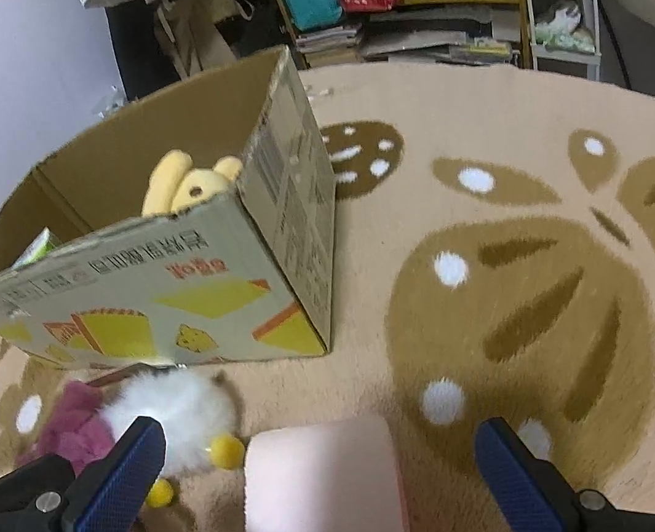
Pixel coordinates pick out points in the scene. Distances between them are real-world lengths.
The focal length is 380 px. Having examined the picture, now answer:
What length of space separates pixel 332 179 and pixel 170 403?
0.179 m

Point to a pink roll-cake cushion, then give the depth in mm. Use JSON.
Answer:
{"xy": [328, 525], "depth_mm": 95}

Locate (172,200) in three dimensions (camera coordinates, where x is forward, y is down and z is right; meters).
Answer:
(0.177, -0.034, -0.077)

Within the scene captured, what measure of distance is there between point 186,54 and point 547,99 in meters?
1.065

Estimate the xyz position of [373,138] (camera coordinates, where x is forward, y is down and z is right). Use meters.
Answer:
(0.315, -0.112, 0.040)

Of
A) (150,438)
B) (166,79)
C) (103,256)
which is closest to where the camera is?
(150,438)

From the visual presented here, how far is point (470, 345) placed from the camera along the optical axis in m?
0.171

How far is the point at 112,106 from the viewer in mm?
1039

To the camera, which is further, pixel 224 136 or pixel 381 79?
pixel 381 79

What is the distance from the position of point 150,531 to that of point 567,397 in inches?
8.55

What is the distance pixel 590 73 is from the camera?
756 millimetres

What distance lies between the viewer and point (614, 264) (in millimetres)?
174

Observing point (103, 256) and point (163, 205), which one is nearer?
point (103, 256)

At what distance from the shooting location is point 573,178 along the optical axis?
0.746ft

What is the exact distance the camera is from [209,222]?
0.119m

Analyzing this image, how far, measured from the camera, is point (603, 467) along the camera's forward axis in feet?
0.371

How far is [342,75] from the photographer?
1.507 ft

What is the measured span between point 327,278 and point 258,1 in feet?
4.049
